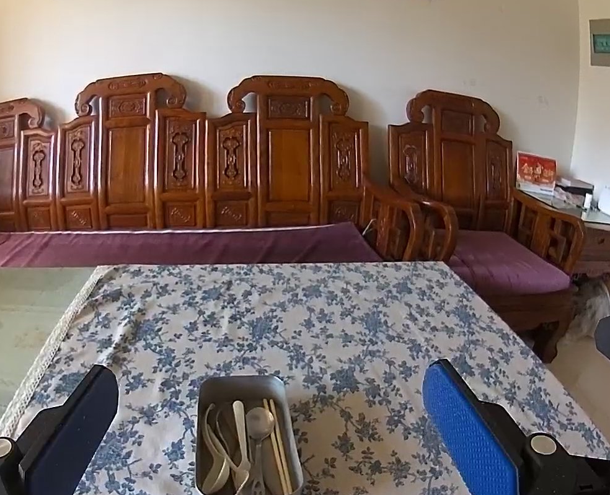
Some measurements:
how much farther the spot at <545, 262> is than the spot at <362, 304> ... 0.54m
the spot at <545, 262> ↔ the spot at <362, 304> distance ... 1.06m
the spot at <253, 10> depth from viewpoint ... 1.44m
